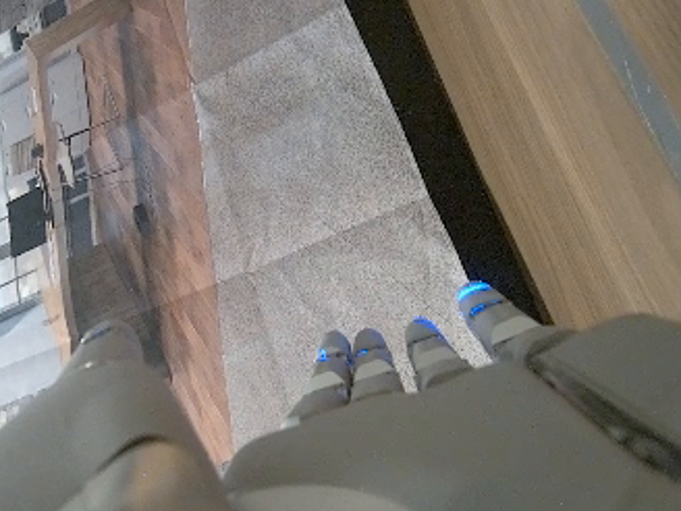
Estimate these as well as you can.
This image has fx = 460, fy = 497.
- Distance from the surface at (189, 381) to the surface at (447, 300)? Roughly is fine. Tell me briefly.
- roughly 27 centimetres
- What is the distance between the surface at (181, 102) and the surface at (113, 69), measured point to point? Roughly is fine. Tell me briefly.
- Roughly 12 centimetres.
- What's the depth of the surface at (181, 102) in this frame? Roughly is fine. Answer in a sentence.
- Its depth is about 54 centimetres.
